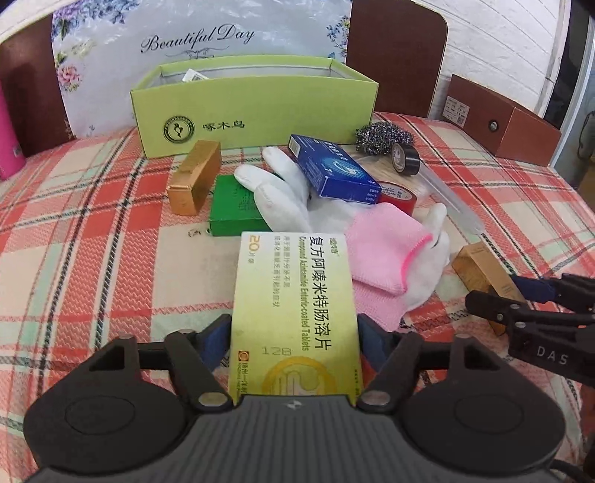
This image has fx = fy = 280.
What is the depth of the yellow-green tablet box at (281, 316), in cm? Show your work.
Physical size ≈ 6.1 cm
Opposite edges: (232, 316), (355, 318)
Apparent size = √((355 − 232)² + (318 − 316)²) = 123 px
Depth = focal length × physical size / apparent size = 280 × 6.1 / 123 = 13.9 cm
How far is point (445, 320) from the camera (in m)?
0.176
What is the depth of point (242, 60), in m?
0.343
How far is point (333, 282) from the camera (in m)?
0.144
